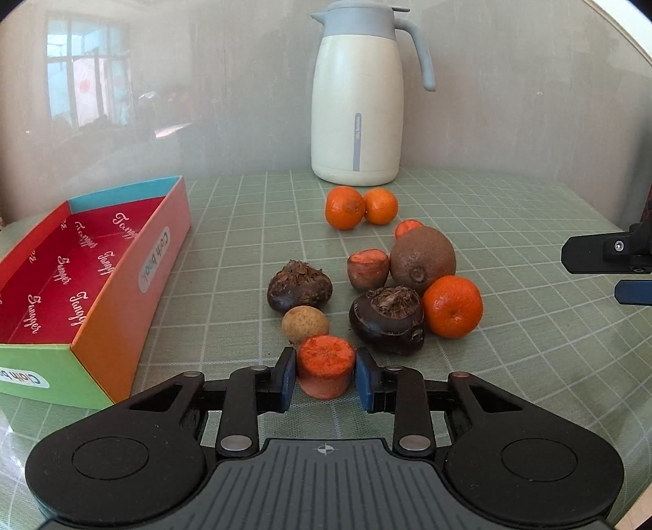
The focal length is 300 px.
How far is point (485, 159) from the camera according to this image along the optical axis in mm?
508

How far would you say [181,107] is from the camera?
1.288ft

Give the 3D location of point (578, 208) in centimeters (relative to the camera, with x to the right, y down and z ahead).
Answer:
(46.9, -13.6, 40.6)

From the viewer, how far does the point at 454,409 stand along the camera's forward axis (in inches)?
3.21

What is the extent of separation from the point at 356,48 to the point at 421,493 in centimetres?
40.6

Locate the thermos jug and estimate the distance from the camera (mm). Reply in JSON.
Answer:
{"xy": [356, 102], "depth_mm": 325}

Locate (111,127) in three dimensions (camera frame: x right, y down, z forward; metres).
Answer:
(-0.371, -0.267, 0.379)

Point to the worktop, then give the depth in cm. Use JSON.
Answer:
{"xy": [509, 347], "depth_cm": 17.4}

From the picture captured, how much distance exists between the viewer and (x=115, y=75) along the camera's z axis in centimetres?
32.7

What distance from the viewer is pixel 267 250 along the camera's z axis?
26.7 centimetres

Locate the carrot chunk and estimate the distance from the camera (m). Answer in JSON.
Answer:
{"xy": [324, 367], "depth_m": 0.132}

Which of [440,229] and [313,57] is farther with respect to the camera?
[313,57]

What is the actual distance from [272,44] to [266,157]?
0.638 ft

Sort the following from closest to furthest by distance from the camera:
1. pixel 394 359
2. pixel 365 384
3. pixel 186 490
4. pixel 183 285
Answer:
pixel 186 490 < pixel 365 384 < pixel 394 359 < pixel 183 285

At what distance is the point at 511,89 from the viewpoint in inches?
16.59

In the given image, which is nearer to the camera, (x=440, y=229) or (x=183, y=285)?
(x=183, y=285)

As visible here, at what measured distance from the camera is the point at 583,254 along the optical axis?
0.107 meters

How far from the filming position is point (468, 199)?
1.225 ft

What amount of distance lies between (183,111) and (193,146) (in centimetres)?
6.4

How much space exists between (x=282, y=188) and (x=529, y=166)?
537mm
